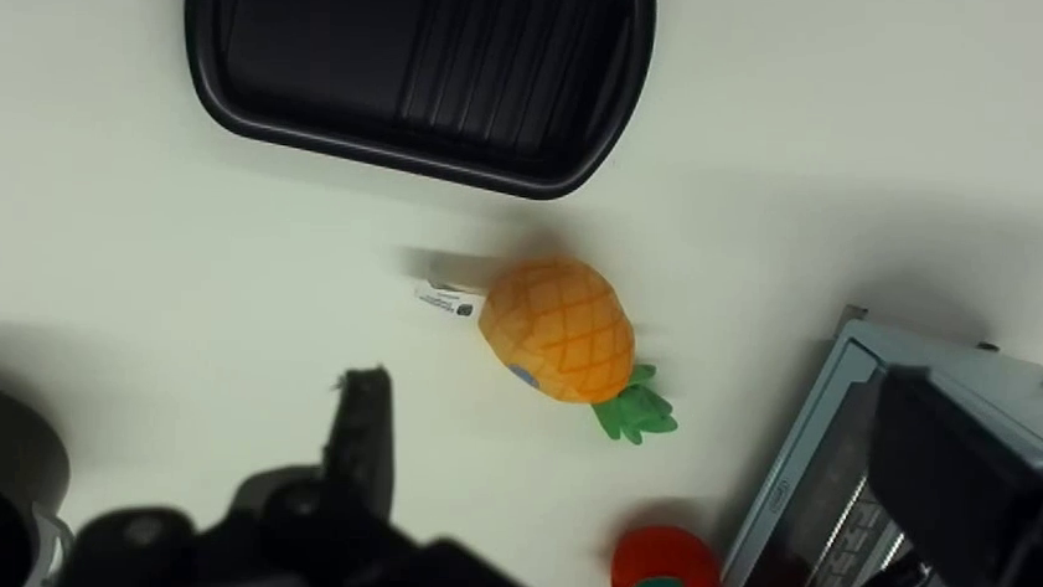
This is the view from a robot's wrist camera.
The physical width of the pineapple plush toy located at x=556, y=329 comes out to 7.1 centimetres.
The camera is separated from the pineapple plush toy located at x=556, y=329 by 52.6 centimetres.
